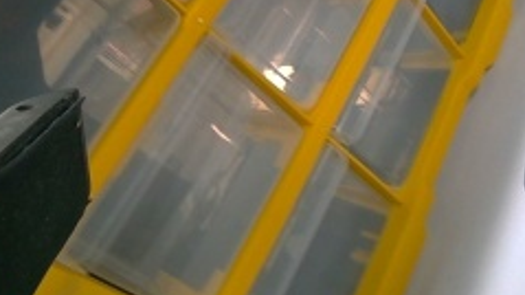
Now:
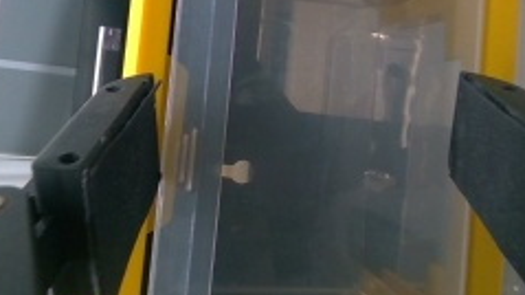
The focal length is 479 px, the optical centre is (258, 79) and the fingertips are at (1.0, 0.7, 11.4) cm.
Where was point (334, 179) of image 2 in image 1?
[5, 45]
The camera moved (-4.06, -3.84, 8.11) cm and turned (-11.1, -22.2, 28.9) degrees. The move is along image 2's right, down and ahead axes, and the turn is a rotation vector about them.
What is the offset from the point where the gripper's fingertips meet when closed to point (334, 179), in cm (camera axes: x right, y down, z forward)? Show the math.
In image 1: (5, 45)
Lens distortion: small
Without the rotation = (5, 45) rotated by (11.1, 22.2, -28.9) degrees = (194, 33)
Parallax in y = 33 − 179 = -146 px
Pixels from centre = 33 − 79 = -46 px
Depth = (focal length × move down − pixels from centre × move ahead) ÷ parallax = (479 × (-3.84) − (-46) × 8.11) ÷ (-146) = (-1839.36 − (-373.06)) ÷ (-146) = -1466.3 ÷ (-146) = 10.0 cm
Right of the camera = (x − centre x) × depth ÷ focal length = (334 − 258) × 10.0 ÷ 479 = 1.6 cm
Down from the camera = (y − centre y) × depth ÷ focal length = (179 − 79) × 10.0 ÷ 479 = 2.1 cm
From the fingertips = (right, down, depth) − fingertips = (1.6, 2.1, 10.0) − (1.0, 0.7, 11.4) = (0.6, 1.4, -1.4) cm
Between the fingers? yes
